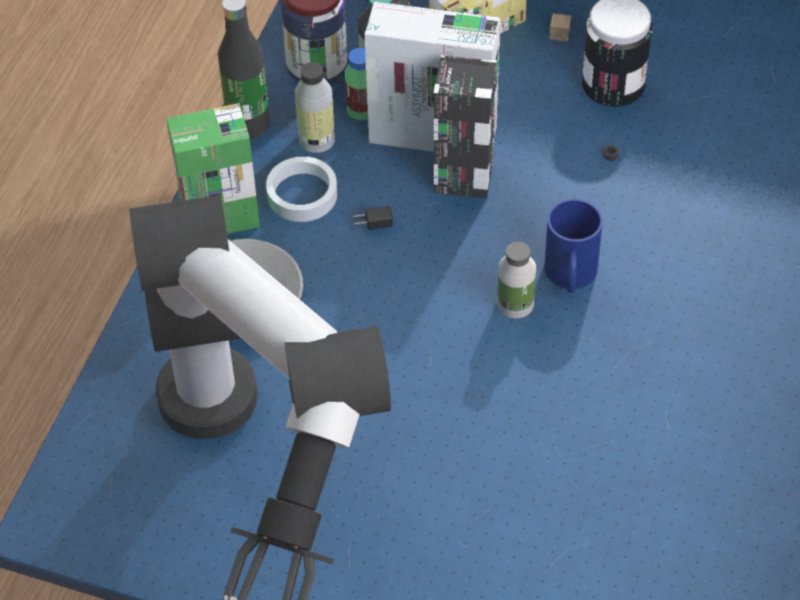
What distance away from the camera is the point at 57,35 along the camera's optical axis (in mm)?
3915

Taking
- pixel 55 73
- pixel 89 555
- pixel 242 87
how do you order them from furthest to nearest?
pixel 55 73 > pixel 242 87 > pixel 89 555

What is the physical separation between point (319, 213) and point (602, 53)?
0.440 meters

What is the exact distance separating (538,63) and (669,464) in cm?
68.5

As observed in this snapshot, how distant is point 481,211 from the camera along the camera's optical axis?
2.604 metres

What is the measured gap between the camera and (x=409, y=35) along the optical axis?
8.233ft

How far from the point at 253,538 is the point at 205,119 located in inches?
24.94

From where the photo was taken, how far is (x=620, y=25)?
8.584ft

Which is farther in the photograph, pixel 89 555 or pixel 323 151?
pixel 323 151

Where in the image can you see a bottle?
(314, 109)

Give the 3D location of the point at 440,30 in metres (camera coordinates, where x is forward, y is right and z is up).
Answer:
(2.514, 0.052, 0.348)

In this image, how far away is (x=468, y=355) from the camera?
2.462 meters

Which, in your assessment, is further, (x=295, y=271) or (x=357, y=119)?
(x=357, y=119)

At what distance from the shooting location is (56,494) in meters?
2.348

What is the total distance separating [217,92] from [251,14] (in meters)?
0.222

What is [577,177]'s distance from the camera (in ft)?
8.652

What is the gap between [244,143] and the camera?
2.458 metres

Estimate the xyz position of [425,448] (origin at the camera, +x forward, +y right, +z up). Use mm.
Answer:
(2379, 31, -181)
